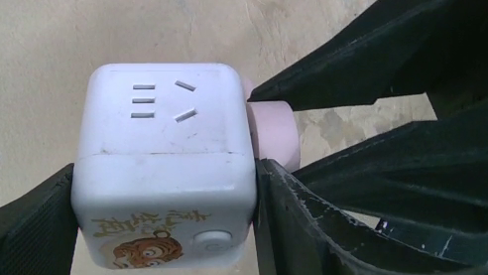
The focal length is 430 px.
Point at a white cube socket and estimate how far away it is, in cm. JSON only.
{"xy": [163, 193], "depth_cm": 12.2}
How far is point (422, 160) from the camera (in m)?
0.120
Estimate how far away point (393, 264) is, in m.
0.069
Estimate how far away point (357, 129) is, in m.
0.345
